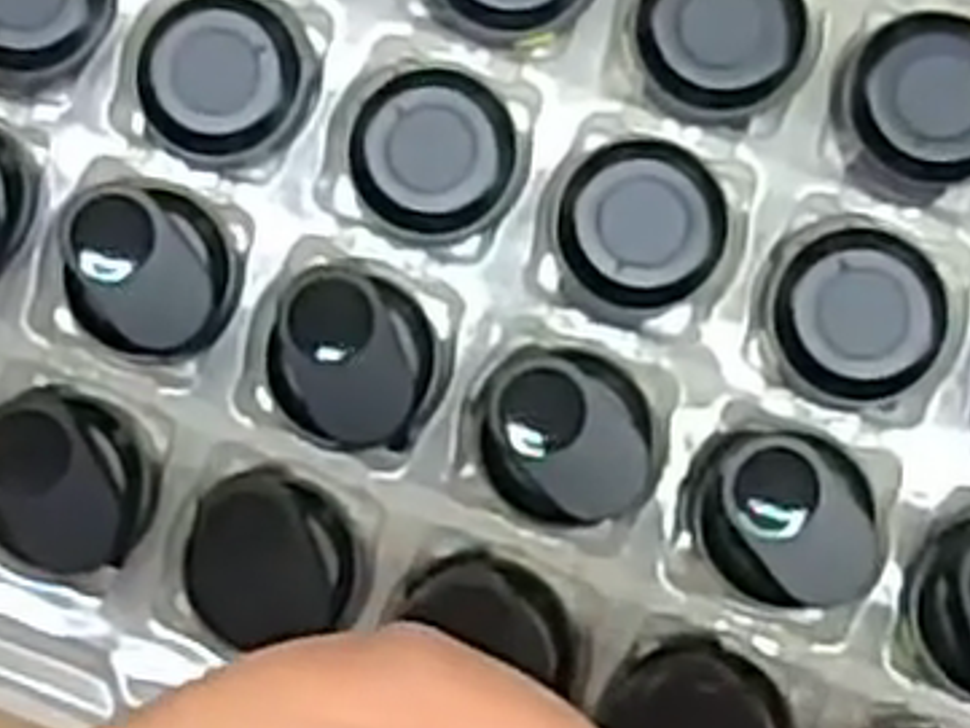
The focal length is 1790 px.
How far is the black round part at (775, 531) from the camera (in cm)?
28.2
